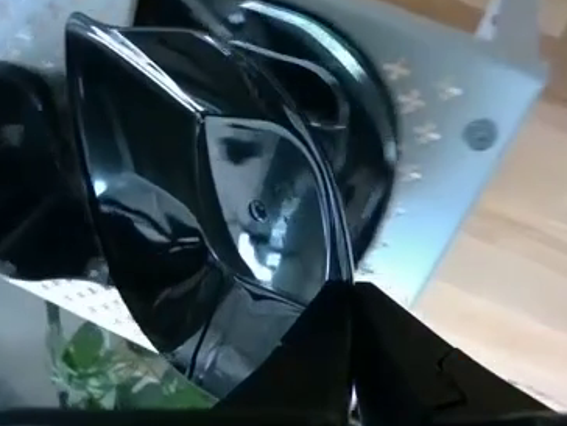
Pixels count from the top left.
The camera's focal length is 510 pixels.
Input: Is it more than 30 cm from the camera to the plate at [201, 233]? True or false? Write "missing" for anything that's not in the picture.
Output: false
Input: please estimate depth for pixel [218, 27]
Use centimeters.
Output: About 13.9 cm.
